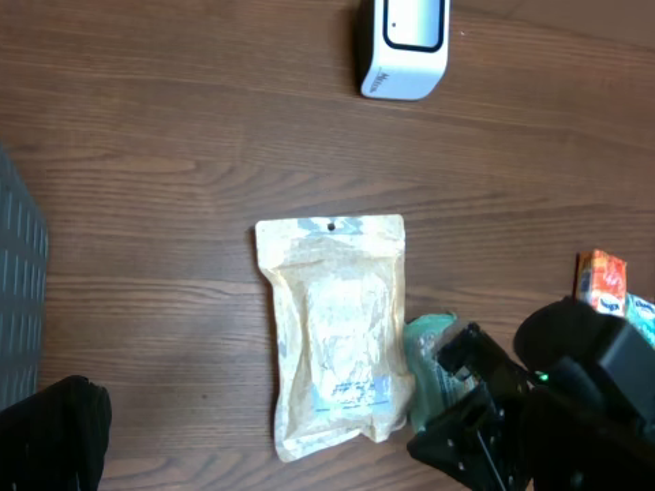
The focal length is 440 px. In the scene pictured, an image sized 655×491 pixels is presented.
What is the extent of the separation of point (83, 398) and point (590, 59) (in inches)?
30.15

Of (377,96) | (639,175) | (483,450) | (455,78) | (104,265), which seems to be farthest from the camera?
(639,175)

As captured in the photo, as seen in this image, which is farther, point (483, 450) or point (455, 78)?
point (455, 78)

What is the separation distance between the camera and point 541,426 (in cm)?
8.9

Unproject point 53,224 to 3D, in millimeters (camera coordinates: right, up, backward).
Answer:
(-255, 20, -400)

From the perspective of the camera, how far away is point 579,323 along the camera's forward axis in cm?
28.6

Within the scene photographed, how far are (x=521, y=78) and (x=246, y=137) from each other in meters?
0.388

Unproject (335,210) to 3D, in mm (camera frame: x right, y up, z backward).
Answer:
(8, 38, -488)

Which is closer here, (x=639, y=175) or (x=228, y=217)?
(x=228, y=217)

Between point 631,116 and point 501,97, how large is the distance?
222mm

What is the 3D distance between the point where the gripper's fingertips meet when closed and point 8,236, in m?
0.243

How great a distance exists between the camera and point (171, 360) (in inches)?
16.15

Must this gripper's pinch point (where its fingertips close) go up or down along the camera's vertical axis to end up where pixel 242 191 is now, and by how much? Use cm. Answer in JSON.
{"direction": "up", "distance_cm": 9.0}

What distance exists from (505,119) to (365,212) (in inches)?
9.57

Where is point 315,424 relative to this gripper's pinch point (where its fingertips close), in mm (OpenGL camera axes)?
(-7, -134, -320)

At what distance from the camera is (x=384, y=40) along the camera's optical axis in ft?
1.531

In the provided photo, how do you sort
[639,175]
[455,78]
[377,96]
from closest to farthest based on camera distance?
[377,96] < [455,78] < [639,175]

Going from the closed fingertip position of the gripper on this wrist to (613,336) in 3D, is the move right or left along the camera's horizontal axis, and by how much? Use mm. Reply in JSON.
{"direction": "right", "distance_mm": 170}

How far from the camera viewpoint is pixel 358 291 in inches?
17.51

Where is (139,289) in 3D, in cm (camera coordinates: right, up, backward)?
(-17.8, -4.2, -41.3)

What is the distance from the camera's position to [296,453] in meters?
0.414

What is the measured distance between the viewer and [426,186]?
0.529 metres

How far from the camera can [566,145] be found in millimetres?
606

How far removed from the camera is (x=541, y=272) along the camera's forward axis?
556mm

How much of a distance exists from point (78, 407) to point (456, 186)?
510 millimetres

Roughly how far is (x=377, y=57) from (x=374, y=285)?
0.240 meters
